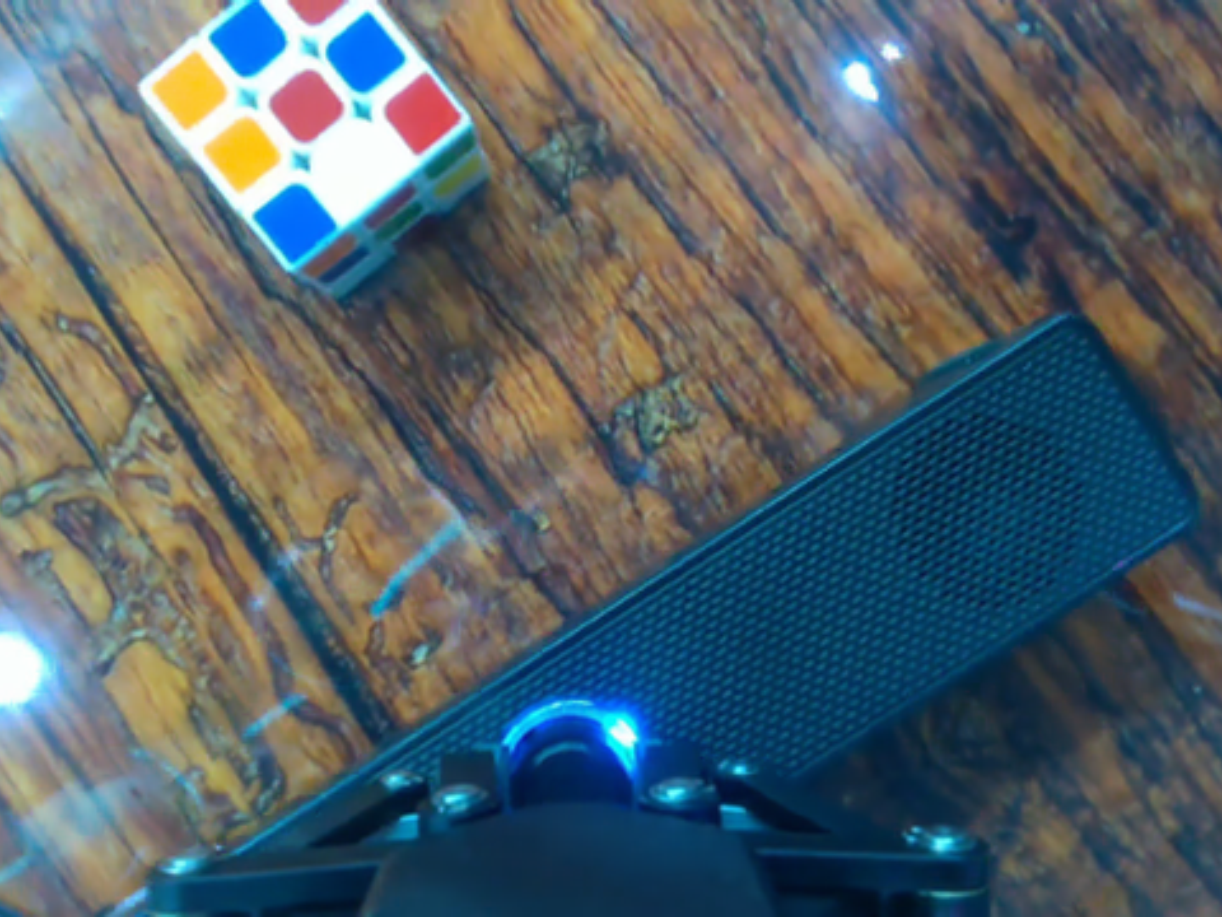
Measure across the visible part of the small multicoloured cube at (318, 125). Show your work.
Actual span ≈ 5.5 cm
Endpoints: (229, 199), (414, 47)
Span in pixels = √((414 - 229)² + (199 - 47)²) = 239 px
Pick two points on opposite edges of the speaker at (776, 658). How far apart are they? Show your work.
Actual span ≈ 5.8 cm
Endpoints: (703, 545), (838, 752)
Span in pixels = √((838 - 703)² + (752 - 545)²) = 247 px
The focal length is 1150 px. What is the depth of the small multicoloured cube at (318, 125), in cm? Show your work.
Depth = focal length × actual span / span in pixels = 1150 × 5.5 / 239 = 26.5 cm
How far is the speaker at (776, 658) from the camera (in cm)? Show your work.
Depth = focal length × actual span / span in pixels = 1150 × 5.8 / 247 = 27.0 cm
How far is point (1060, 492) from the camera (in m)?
0.271
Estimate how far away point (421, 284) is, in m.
0.324
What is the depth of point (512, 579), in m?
0.326
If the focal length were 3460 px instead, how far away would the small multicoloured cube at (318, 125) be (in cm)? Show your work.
Depth = focal length × actual span / span in pixels = 3460 × 5.5 / 239 = 79.6 cm
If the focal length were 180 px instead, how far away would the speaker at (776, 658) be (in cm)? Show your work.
Depth = focal length × actual span / span in pixels = 180 × 5.8 / 247 = 4.2 cm
